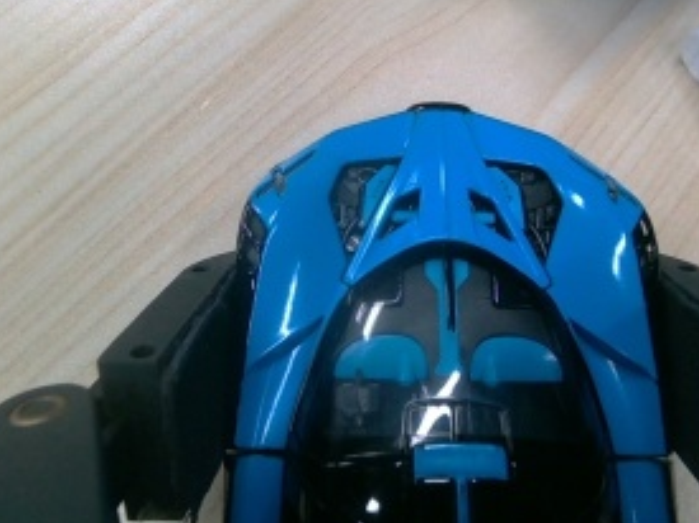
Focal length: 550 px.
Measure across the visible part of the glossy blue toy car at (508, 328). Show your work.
Real size ≈ 5.6 cm
Edges: (250, 328), (649, 328)
Apparent size = 649 − 250 = 399 px
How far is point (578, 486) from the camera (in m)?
0.069
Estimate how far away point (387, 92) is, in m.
0.124
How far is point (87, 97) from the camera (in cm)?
12.1
